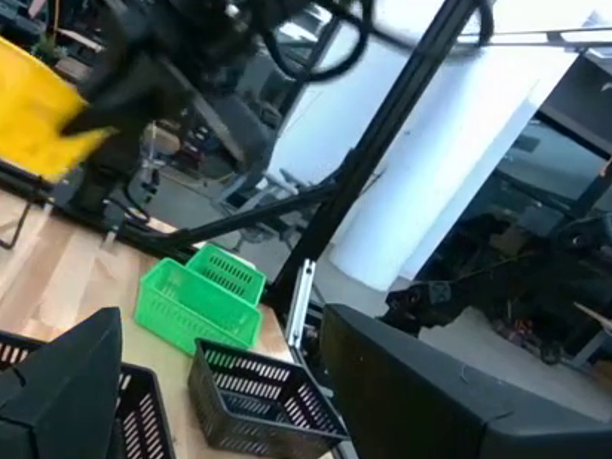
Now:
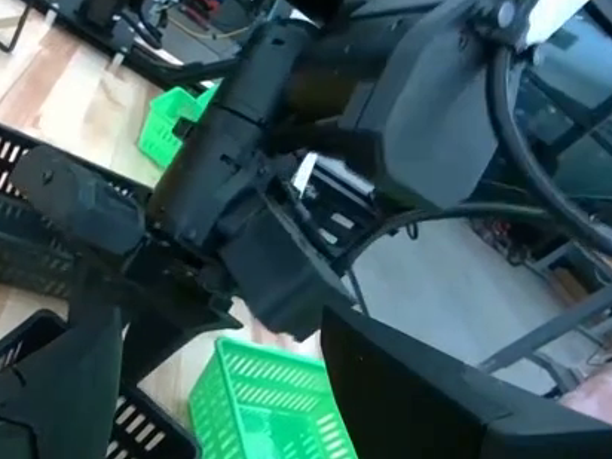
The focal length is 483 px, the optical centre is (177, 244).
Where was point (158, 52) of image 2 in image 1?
[147, 224]
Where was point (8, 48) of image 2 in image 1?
[9, 245]
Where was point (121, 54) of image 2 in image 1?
[112, 232]
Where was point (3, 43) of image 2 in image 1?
[5, 242]
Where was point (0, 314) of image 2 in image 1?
out of view
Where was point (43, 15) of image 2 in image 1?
[41, 209]
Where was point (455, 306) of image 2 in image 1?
hidden
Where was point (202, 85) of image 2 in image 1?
[192, 246]
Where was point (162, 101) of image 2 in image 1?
[152, 275]
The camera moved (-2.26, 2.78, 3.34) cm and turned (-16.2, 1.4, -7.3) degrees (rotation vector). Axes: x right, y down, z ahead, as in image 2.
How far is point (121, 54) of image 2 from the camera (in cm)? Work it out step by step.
In image 1: (112, 232)
Lens distortion: small
Corrected for the turn = (112, 232) rotated by (16.2, -1.4, 7.3) degrees = (107, 81)
Parallax in y = 81 − 54 = 27 px
Pixels from centre = 81 − 244 = -163 px
Depth = (focal length × move down − pixels from centre × move ahead) / parallax = (483 × 2.78 − (-163) × 3.34) / 27 = (1342.74 − (-544.42)) / 27 = 1887.16 / 27 = 69.9 cm
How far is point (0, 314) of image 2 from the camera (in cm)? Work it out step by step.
In image 1: out of view, so can't triangulate
Depth ≈ 30.1 cm
